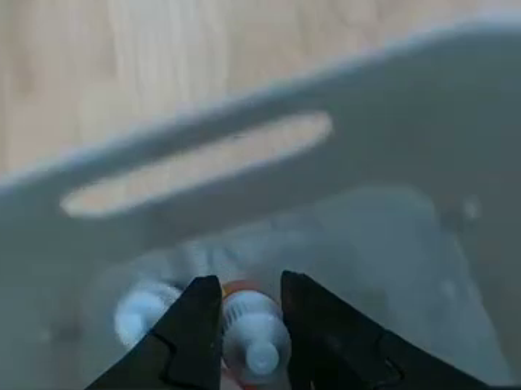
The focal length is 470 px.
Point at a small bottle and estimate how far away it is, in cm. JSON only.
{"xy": [254, 338], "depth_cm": 8.7}
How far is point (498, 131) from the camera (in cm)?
13.8
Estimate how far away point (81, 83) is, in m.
0.170
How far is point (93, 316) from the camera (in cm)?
15.3
